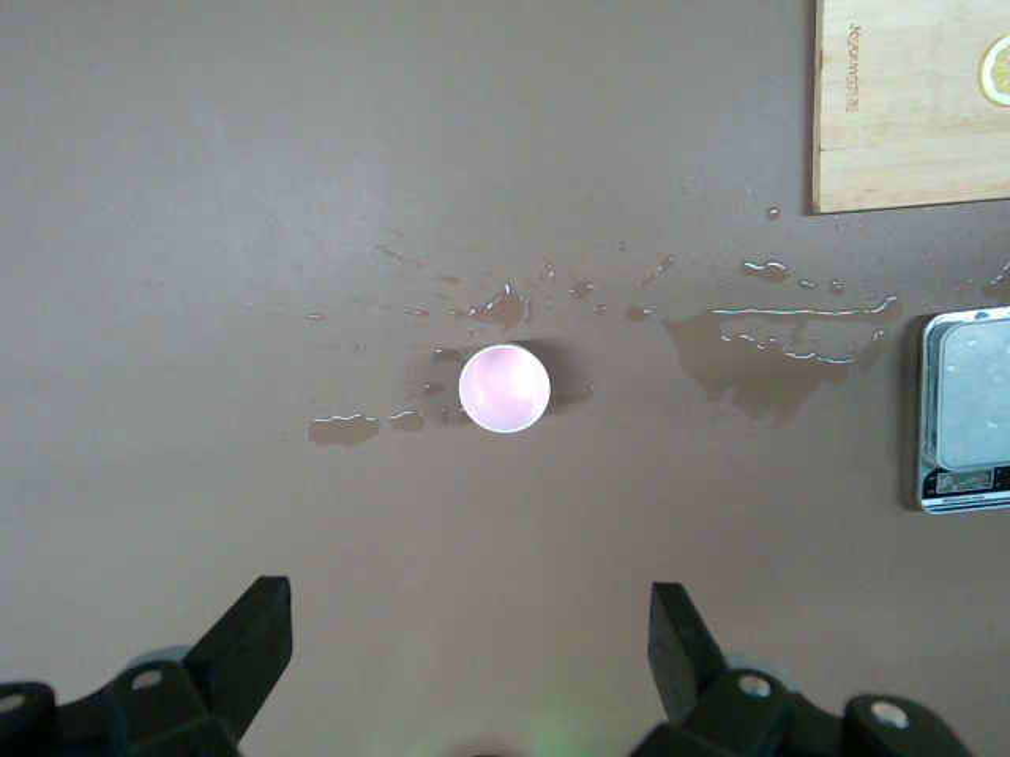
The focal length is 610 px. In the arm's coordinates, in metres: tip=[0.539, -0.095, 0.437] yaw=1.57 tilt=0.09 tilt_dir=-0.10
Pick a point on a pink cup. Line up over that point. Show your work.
Pink cup: pixel (502, 382)
Going straight down, the gripper lands at: (502, 376)
Offset right in the image ≈ -0.001 m
Offset up in the image ≈ -0.007 m
Image right, in the arm's axes = (cos(yaw), sin(yaw)) = (cos(1.57), sin(1.57)) = (0.001, 1.000)
Image up, in the arm's axes = (-sin(yaw), cos(yaw)) = (-1.000, 0.001)
Move = offset right × image right + offset up × image up = -0.001 × (0.001, 1.000) + (-0.007) × (-1.000, 0.001) = (0.007, -0.001) m
New position = tip + move = (0.539, -0.095) + (0.007, -0.001) = (0.546, -0.096) m
Distance to move = √(0.007² + (-0.001)²) = 0.007 m
Lined up already (within 0.02 m)? 0.007 < 0.02, so yes
